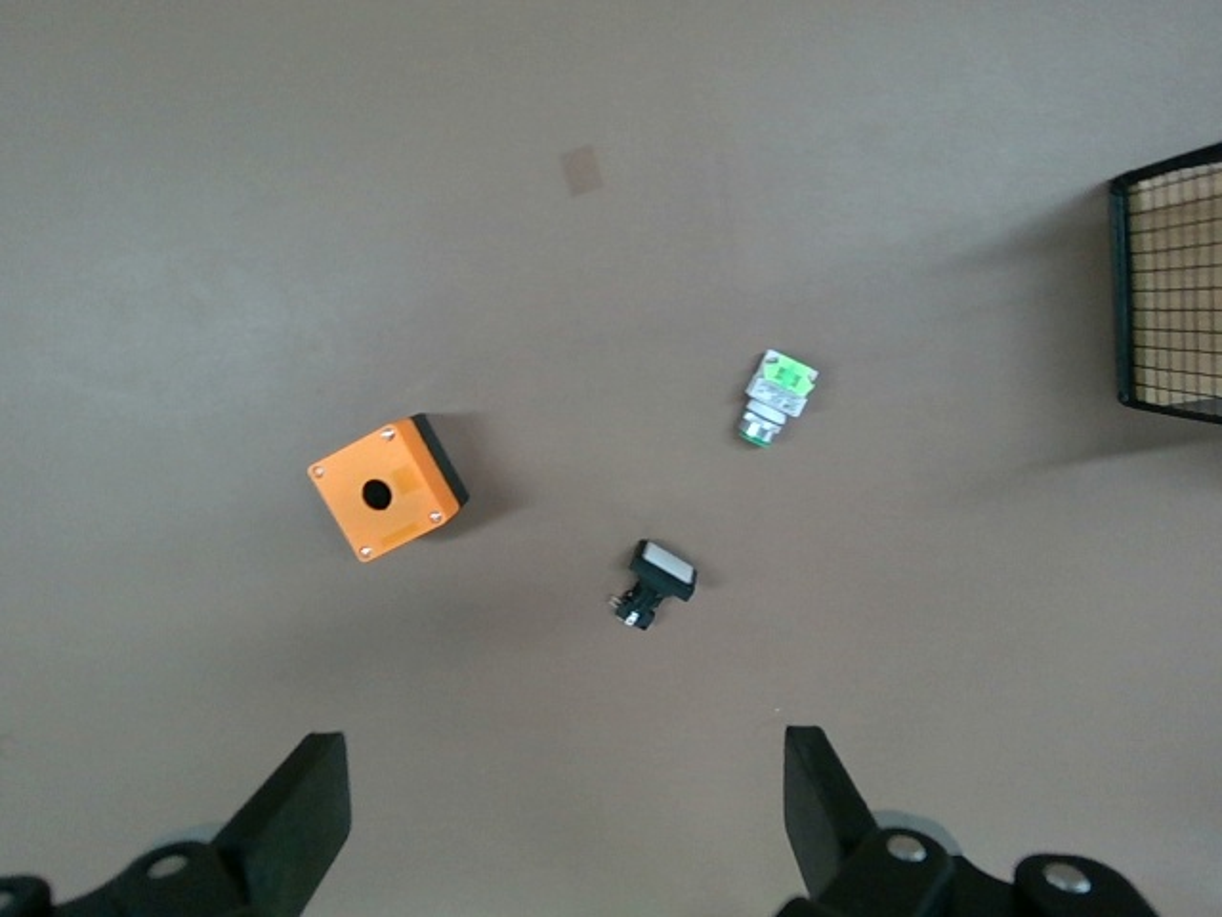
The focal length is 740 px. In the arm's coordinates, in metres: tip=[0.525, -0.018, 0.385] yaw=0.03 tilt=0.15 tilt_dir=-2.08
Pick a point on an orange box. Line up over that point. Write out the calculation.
Orange box: pixel (386, 490)
Going straight down, the gripper lands at: (642, 437)
Gap right in the image ≈ -0.176 m
Gap up in the image ≈ -0.026 m
Image right, in the arm's axes = (cos(yaw), sin(yaw)) = (cos(0.03), sin(0.03)) = (1.000, 0.030)
Image up, in the arm's axes = (-sin(yaw), cos(yaw)) = (-0.030, 1.000)
Move = gap right × image right + gap up × image up = -0.176 × (1.000, 0.030) + (-0.026) × (-0.030, 1.000) = (-0.175, -0.031) m
New position = tip + move = (0.525, -0.018) + (-0.175, -0.031) = (0.350, -0.049) m
Distance to move = √((-0.175)² + (-0.031)²) = 0.178 m
Lined up to begin with (within 0.02 m)? 0.178 ≥ 0.02, so no
